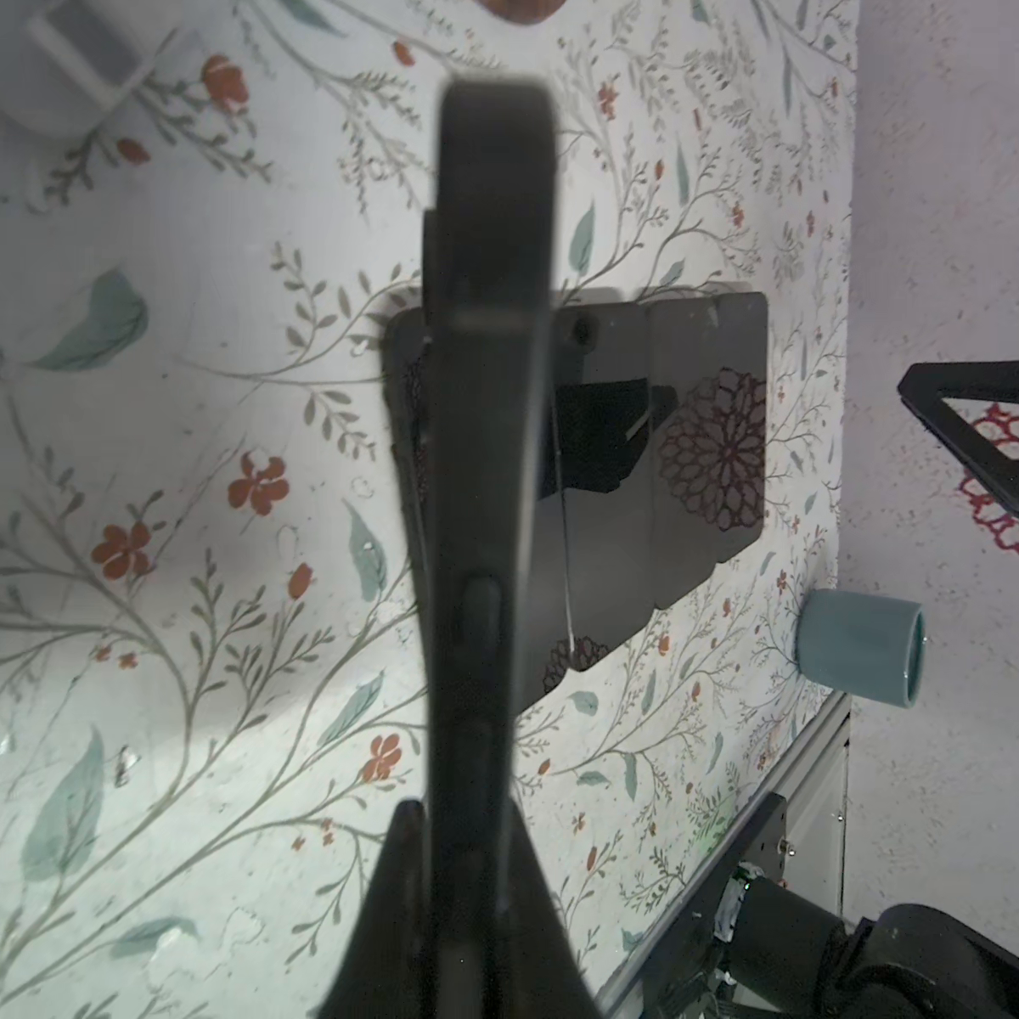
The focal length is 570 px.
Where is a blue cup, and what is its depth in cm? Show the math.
Location: (856, 647)
Endpoints: (851, 693), (869, 594)
Span in the image = sqrt((869 - 851)^2 + (693 - 594)^2) = 101 px
True span: about 7.4 cm
Depth = focal length * true span / span in the image = 570 * 7.4 / 101 = 41.8 cm
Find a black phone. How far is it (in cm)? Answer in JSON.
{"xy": [611, 536], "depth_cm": 26.1}
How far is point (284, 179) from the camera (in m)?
0.154
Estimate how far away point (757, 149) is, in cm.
35.2
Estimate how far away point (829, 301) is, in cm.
46.1
